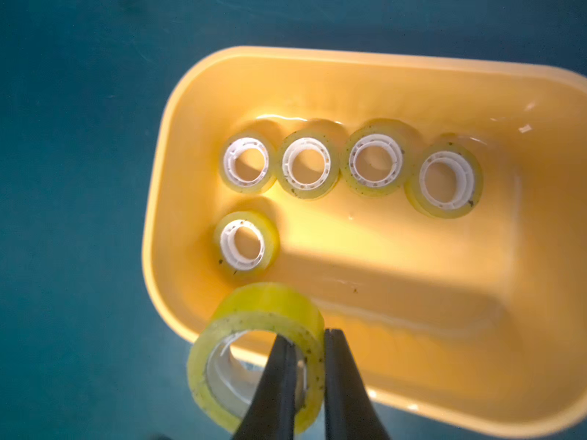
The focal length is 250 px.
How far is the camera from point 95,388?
237mm

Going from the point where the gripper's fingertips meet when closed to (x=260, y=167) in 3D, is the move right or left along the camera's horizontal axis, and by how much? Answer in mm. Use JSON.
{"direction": "left", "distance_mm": 28}

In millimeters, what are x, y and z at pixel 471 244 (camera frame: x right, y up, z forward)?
(128, -16, 175)

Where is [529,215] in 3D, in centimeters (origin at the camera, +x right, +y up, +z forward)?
(15.2, 0.3, 15.7)

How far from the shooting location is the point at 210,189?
18.4 centimetres

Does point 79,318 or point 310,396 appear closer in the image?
point 310,396

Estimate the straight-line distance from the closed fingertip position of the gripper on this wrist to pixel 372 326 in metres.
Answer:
0.109

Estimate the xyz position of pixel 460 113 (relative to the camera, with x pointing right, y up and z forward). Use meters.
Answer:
(0.103, 0.061, 0.149)

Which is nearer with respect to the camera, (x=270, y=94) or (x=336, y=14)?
(x=270, y=94)

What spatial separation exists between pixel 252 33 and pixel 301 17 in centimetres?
4.3

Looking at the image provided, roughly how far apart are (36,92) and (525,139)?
0.427 metres

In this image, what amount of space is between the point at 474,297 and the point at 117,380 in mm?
308

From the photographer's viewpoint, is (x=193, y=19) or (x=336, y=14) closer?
(x=336, y=14)

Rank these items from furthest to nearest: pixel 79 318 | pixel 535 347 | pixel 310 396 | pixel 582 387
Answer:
pixel 79 318 → pixel 535 347 → pixel 582 387 → pixel 310 396

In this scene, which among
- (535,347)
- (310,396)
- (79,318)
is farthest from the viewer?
(79,318)

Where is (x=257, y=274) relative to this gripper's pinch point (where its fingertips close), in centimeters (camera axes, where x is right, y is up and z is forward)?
(-3.0, 1.0, 9.5)

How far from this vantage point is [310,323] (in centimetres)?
7.8

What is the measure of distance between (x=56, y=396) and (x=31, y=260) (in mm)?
126

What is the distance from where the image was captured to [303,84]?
0.516 feet

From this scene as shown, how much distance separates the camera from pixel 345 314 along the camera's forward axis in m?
0.191

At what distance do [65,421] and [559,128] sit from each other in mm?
437

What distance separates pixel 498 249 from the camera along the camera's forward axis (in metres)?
0.171

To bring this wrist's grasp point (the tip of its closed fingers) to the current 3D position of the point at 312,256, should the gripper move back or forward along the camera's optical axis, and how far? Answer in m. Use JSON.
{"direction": "forward", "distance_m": 0.101}

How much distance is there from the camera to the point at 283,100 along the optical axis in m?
0.177

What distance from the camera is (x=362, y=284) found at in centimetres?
19.0

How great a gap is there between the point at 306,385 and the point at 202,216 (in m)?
0.140

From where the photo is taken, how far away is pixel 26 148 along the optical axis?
25.6 cm
